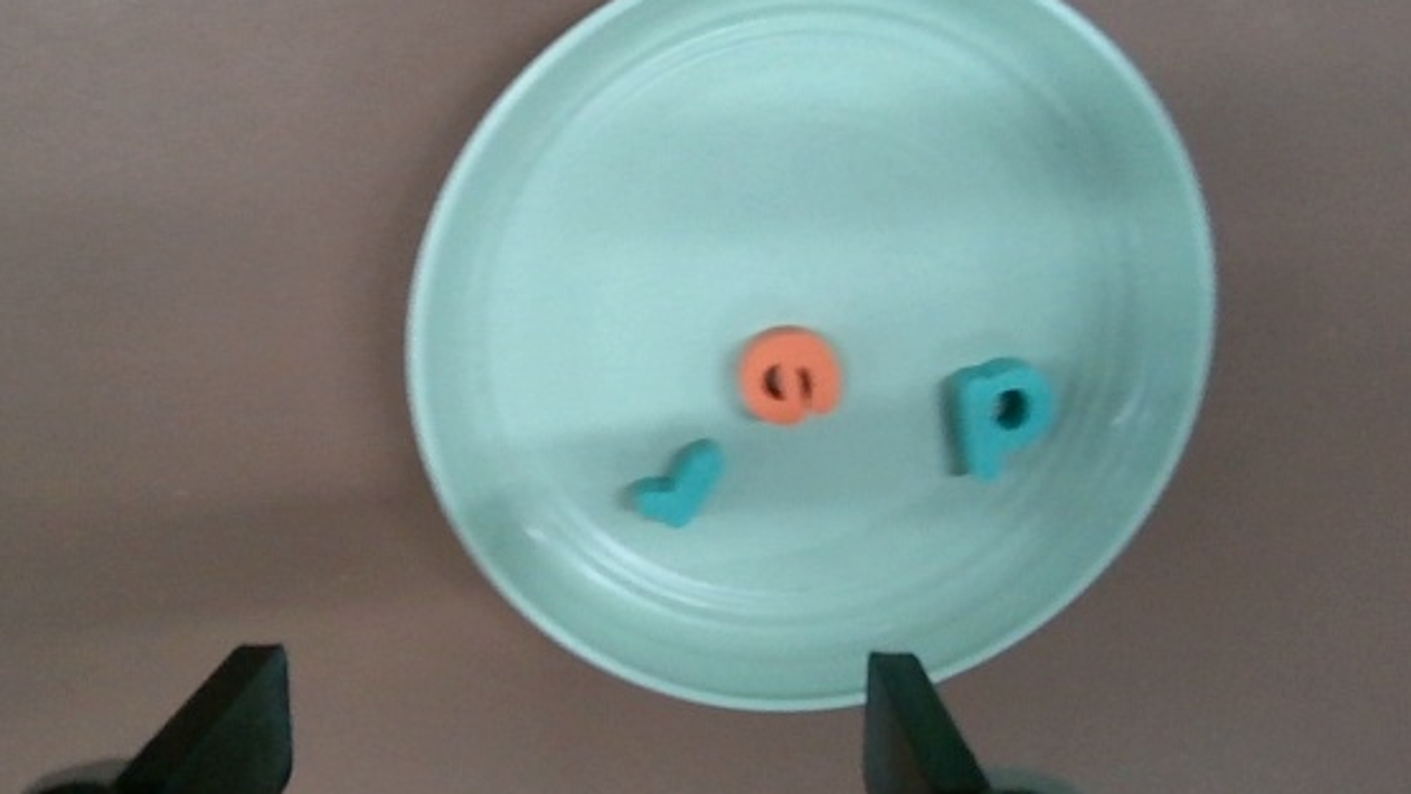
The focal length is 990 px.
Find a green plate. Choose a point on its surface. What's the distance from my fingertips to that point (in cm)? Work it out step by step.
Where the fingertips would meet: at (586, 673), depth ≈ 16.4 cm
Green plate: at (848, 112), depth ≈ 24.4 cm
Ahead = object depth − fingertip depth = 24.4 − 16.4 = 8.0 cm
Right of the fingertips ≈ 6.0 cm
Down from the fingertips ≈ -11.0 cm
Distance = √(ahead² + right² + down²) = √(8.0² + 6.0² + (-11.0)²) = 14.9 cm
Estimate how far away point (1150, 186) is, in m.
0.24
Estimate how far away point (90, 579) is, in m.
0.27
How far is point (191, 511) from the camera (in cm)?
26.6
